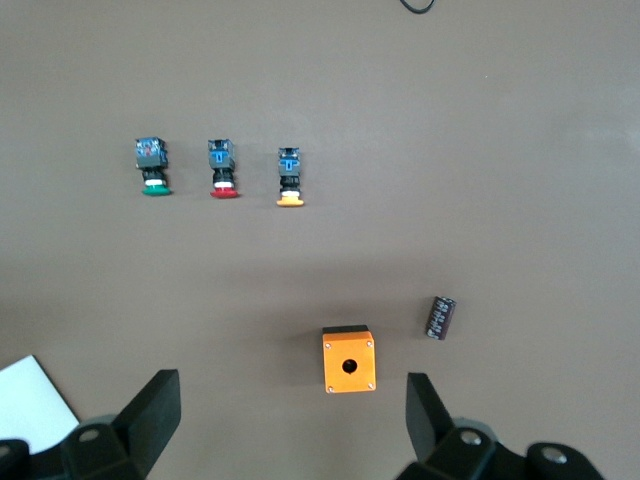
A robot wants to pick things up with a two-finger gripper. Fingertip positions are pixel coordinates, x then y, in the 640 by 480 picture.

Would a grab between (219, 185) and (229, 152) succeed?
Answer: No

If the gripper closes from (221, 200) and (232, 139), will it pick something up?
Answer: Yes

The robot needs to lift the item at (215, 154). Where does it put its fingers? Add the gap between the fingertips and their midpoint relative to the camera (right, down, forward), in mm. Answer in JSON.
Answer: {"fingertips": [[207, 169], [241, 168]], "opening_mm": 50, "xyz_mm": [-143, -106, 565]}

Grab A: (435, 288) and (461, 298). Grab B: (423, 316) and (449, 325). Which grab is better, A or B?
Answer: B

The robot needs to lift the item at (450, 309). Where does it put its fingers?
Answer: [[424, 337], [453, 293]]

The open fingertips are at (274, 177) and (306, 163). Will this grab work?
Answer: Yes

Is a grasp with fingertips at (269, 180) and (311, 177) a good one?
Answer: Yes

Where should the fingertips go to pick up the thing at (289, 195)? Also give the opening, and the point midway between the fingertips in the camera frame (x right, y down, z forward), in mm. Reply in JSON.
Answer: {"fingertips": [[273, 177], [306, 177]], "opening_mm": 48, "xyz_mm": [-48, -94, 569]}

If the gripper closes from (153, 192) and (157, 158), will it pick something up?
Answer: No

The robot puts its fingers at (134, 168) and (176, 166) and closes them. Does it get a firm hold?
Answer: Yes

